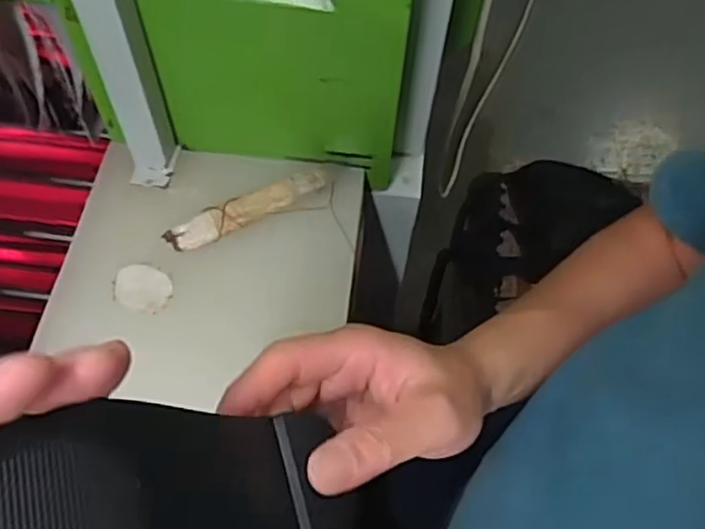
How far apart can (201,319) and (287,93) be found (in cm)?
19.8

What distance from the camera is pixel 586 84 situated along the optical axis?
5.746 ft

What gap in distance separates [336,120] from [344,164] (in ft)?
0.16

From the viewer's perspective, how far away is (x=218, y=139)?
603mm

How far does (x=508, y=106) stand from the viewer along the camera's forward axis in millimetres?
1703

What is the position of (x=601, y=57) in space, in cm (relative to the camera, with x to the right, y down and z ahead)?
(63.9, -53.2, 173.5)

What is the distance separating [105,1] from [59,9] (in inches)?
2.56

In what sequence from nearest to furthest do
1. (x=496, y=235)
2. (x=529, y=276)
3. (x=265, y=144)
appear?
(x=265, y=144) → (x=529, y=276) → (x=496, y=235)

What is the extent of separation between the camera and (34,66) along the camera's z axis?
0.57 meters

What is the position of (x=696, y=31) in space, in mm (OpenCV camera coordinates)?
(909, -616, 1794)

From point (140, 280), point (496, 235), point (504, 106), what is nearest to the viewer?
point (140, 280)

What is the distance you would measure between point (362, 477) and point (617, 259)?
25.4cm

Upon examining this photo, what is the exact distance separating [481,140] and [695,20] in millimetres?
658

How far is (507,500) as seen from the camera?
37.4 cm

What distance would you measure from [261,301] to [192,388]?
89mm

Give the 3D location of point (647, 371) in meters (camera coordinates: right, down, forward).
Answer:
(0.137, 0.050, 0.315)

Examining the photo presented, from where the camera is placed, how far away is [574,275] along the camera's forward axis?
1.479 feet

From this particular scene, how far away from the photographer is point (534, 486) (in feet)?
1.16

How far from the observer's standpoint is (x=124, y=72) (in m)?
0.51

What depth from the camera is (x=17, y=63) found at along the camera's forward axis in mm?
569

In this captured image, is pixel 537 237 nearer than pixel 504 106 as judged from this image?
Yes

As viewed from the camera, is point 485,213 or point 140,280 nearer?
point 140,280

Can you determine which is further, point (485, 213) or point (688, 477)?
point (485, 213)
